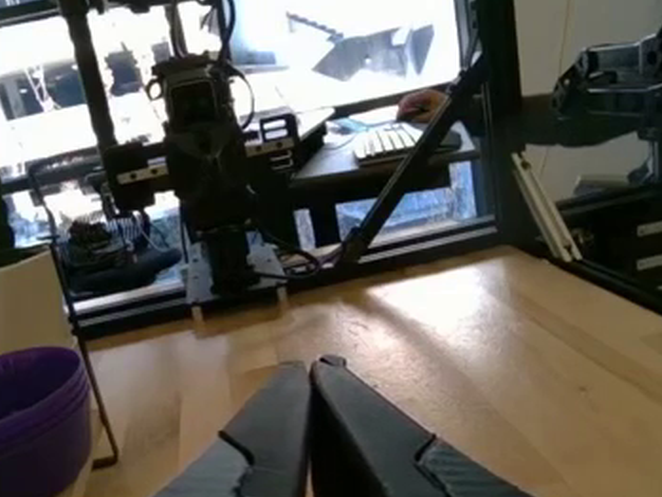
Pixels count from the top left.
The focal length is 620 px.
> distance camera the spot at pixel column 621, row 78
31.0 inches
> distance camera the spot at pixel column 74, row 465
14.2 inches
> distance camera the spot at pixel column 264, row 475
2.4 inches
> distance camera the spot at pixel column 306, row 217
50.1 inches
> distance camera the spot at pixel column 636, row 420
17.2 inches
> distance camera the spot at pixel column 188, row 145
22.3 inches
> How far away does the spot at pixel column 368, row 80 sit from the point where this was shot?
128.9 inches
